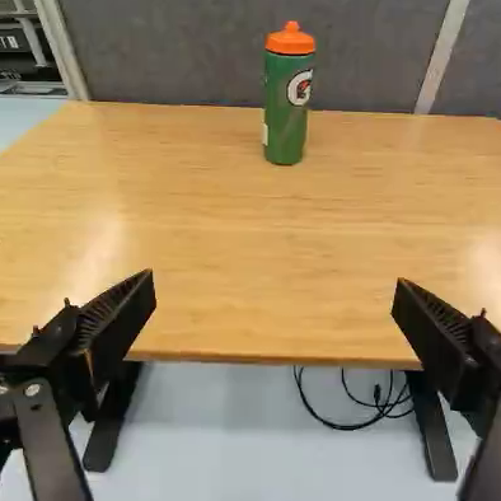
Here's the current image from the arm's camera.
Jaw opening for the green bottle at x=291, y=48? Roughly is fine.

67 mm

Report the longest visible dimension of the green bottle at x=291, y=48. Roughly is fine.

216 mm

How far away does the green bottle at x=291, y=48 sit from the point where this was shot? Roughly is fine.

422 mm

